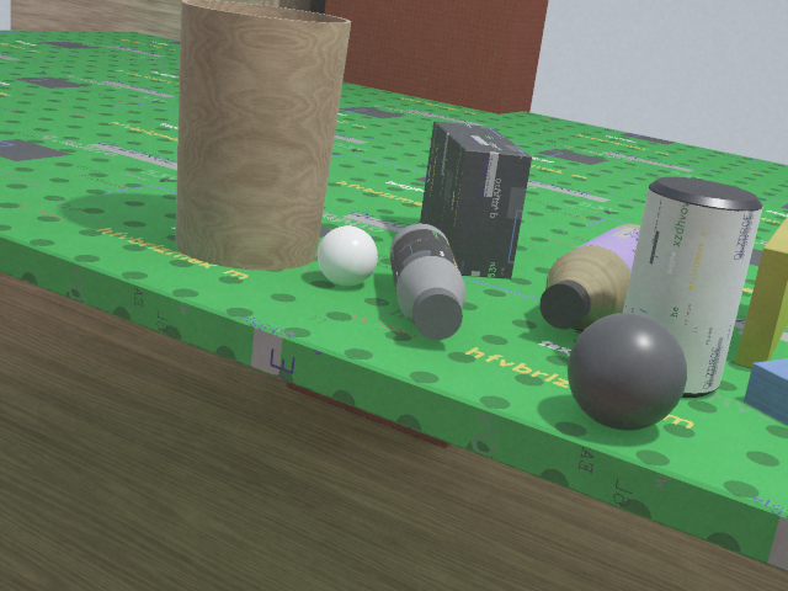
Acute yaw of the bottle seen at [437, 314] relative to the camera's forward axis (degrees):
6 degrees
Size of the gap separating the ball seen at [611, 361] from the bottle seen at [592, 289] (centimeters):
7.2 centimeters
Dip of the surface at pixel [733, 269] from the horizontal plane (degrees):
90 degrees
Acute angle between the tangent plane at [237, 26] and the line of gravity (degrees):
2 degrees
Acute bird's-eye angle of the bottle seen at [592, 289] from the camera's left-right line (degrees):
61 degrees
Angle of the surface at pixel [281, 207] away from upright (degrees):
2 degrees
